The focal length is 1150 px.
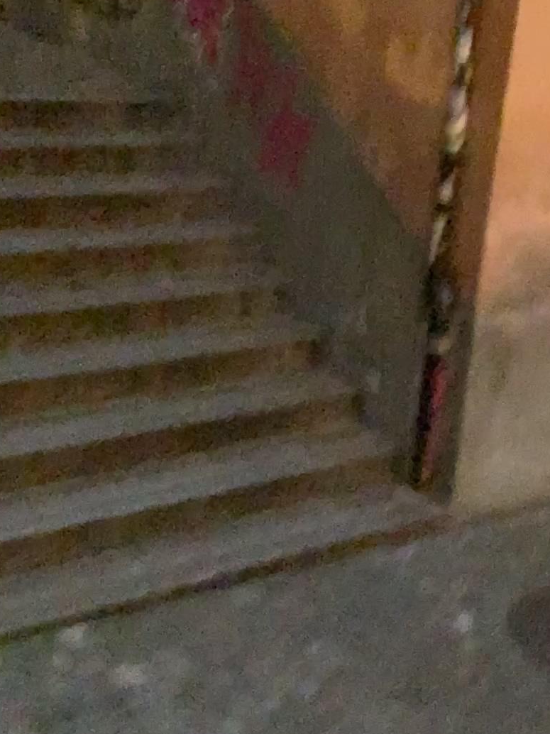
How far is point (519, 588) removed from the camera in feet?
14.1

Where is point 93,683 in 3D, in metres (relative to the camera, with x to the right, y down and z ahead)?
(-0.56, 0.98, 3.62)

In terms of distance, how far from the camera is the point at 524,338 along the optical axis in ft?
15.7

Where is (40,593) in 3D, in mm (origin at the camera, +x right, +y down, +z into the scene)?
(-801, 777, 4001)

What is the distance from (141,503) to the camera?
4.35 m

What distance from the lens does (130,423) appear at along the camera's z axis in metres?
4.59

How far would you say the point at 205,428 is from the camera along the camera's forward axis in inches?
191

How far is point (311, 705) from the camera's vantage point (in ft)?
11.7

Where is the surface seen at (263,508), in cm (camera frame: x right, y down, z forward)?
(-4, 56, 458)

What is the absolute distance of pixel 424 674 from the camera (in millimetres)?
3777

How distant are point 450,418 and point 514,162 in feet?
3.62

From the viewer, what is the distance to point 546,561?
4512 millimetres

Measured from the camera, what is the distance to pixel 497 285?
15.2ft
